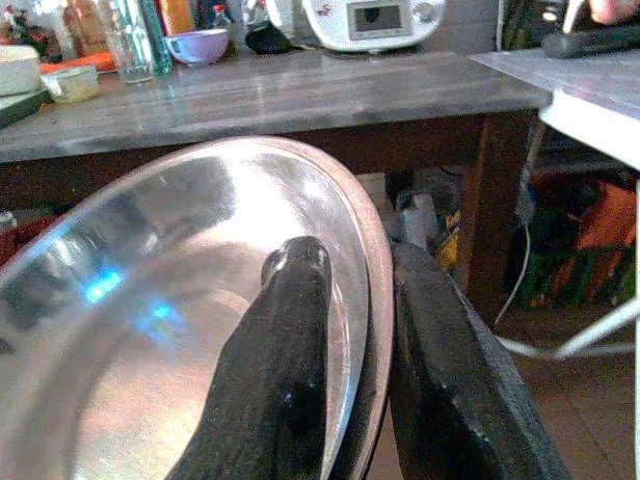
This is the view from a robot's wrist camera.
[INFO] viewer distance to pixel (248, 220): 16.6 cm.
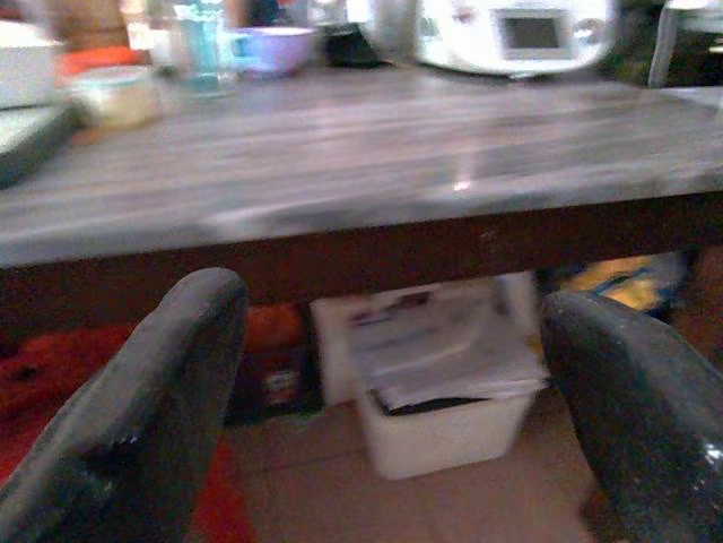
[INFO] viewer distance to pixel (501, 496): 87.2 cm.
